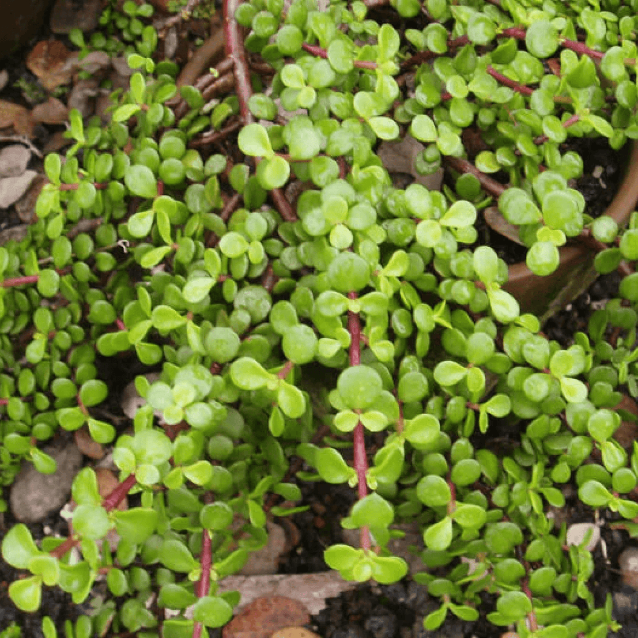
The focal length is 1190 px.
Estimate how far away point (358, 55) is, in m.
0.452
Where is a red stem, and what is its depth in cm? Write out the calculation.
Pixel: (359, 426)
Endpoints: (351, 292), (365, 549)
Size in the image = √((365 - 351)² + (549 - 292)²) = 257 px
Actual size ≈ 8.6 cm
Depth = focal length · actual size / size in the image = 1190 · 8.6 / 257 = 39.8 cm
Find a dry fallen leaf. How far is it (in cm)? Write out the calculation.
Pixel: (289, 588)
Endpoints: (219, 587), (353, 588)
Size in the image = √((353 - 219)² + (588 - 587)²) = 134 px
Actual size ≈ 6.1 cm
Depth = focal length · actual size / size in the image = 1190 · 6.1 / 134 = 54.2 cm
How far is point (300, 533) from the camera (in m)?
0.559
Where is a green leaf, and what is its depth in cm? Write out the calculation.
Pixel: (136, 524)
Endpoints: (115, 526), (157, 521)
Size in the image = √((157 - 115)² + (526 - 521)²) = 42 px
Actual size ≈ 1.3 cm
Depth = focal length · actual size / size in the image = 1190 · 1.3 / 42 = 36.8 cm
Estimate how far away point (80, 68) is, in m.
0.659
